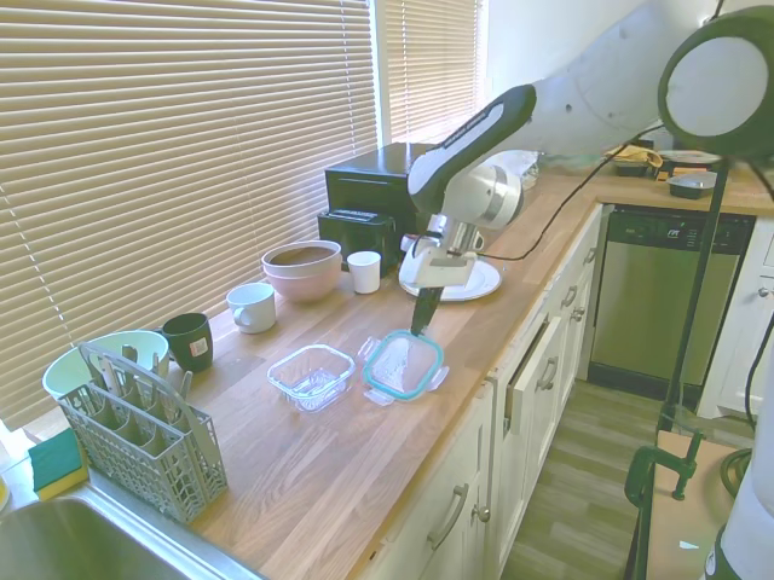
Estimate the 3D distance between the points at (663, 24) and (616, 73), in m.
0.05
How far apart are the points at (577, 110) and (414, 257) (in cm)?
34.8
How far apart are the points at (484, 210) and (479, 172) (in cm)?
5.7
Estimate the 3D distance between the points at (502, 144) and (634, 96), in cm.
15.2
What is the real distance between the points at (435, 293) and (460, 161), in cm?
30.6
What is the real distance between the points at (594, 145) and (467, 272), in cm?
42.2
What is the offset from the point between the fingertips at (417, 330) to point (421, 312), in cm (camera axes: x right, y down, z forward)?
0.5, -3.5, -2.3
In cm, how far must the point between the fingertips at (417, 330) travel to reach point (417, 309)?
4.4
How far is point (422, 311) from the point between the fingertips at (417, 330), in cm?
4.6
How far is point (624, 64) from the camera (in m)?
0.45
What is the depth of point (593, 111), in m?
0.49
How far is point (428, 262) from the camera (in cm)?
80.0
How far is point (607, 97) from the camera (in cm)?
47.3
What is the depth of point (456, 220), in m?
0.73
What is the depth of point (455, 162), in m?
0.63
